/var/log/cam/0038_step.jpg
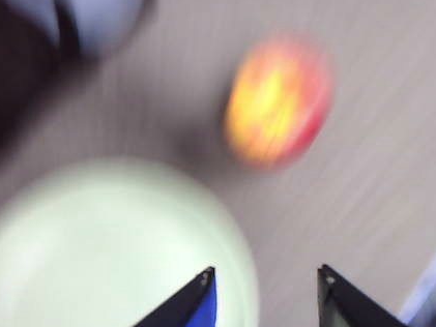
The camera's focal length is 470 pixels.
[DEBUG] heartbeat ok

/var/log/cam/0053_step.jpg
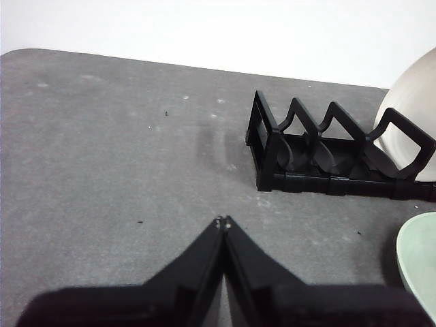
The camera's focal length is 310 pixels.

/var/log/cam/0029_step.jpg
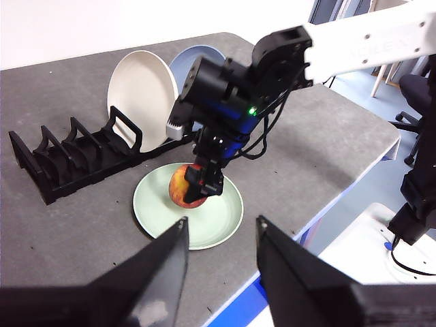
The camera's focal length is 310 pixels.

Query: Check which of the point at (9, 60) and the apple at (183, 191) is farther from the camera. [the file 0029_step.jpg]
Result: point at (9, 60)
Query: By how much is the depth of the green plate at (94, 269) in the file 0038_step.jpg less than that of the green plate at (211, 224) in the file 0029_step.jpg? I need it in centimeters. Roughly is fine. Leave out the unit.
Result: 21
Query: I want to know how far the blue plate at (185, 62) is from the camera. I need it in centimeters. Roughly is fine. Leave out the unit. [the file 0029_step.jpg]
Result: 74
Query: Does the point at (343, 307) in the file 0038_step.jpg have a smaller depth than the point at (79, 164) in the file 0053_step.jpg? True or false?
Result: true
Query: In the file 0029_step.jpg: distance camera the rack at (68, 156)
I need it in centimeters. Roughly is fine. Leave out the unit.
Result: 52
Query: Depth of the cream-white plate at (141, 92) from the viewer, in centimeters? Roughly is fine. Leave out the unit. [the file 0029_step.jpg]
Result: 65
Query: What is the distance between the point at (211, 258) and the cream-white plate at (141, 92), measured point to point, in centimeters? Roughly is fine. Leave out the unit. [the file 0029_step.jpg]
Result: 37
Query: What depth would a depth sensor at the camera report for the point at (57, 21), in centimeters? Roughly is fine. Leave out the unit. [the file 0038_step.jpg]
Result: 37
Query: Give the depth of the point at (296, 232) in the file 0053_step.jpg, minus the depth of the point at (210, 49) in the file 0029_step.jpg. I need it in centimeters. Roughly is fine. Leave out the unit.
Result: -41
